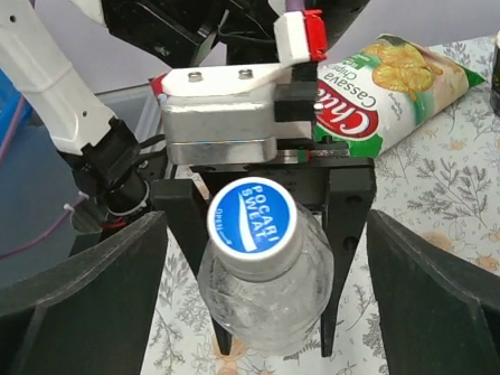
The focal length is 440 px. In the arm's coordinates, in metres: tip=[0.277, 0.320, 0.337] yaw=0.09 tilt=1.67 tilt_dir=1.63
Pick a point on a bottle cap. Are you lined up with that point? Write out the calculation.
Bottle cap: pixel (253, 212)
Where the gripper would land if lowered vertically: (265, 220)
Error right in the image ≈ -0.002 m
Error up in the image ≈ -0.006 m
Image right, in the arm's axes = (cos(yaw), sin(yaw)) = (cos(0.09), sin(0.09)) = (0.996, 0.090)
Image up, in the arm's axes = (-sin(yaw), cos(yaw)) = (-0.090, 0.996)
Move = error right · image right + error up · image up = -0.002 · (0.996, 0.090) + (-0.006) · (-0.090, 0.996) = (-0.001, -0.006) m
Goal = tip + move = (0.277, 0.320) + (-0.001, -0.006) = (0.276, 0.314) m
Length of the move = √((-0.001)² + (-0.006)²) = 0.006 m
Lined up (within 0.02 m)? 0.006 < 0.02, so yes
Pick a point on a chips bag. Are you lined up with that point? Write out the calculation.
Chips bag: pixel (387, 88)
Where the gripper would land if lowered vertically: (265, 220)
Error right in the image ≈ 0.100 m
Error up in the image ≈ 0.364 m
Image right, in the arm's axes = (cos(yaw), sin(yaw)) = (cos(0.09), sin(0.09)) = (0.996, 0.090)
Image up, in the arm's axes = (-sin(yaw), cos(yaw)) = (-0.090, 0.996)
Move = error right · image right + error up · image up = 0.100 · (0.996, 0.090) + 0.364 · (-0.090, 0.996) = (0.067, 0.372) m
Goal = tip + move = (0.277, 0.320) + (0.067, 0.372) = (0.344, 0.692) m
Length of the move = √(0.067² + 0.372²) = 0.378 m
Lined up (within 0.02 m)? 0.378 ≥ 0.02, so no
